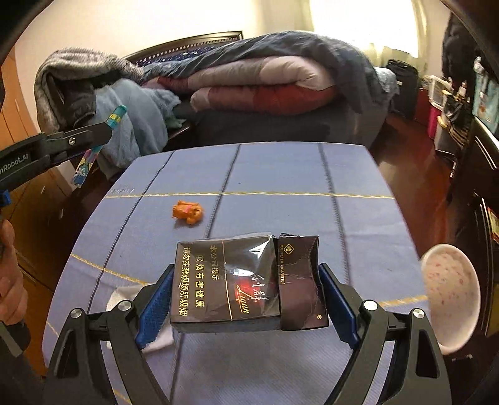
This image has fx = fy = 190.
The small orange toy at column 188, row 212 measures 0.044 m across.
Depth comparison of the crumpled black cigarette pack at column 246, row 283 and the small orange toy at column 188, row 212: the farther is the small orange toy.
